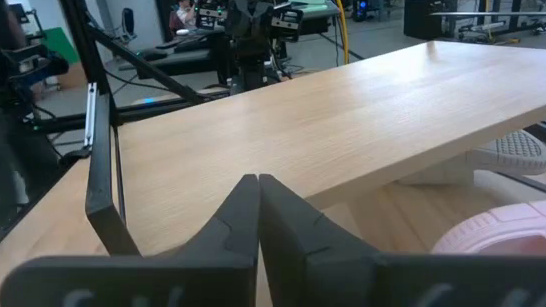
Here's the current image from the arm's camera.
Q: With depth held fixed, what translation aligns the gripper with the pink slide at (509, 230)?
A: Right: 14.8 centimeters, down: 6.2 centimeters.
Q: What's the forward offset of the pink slide at (509, 230) from the fingertips along the tool axis?
A: Approx. 5.5 centimeters.
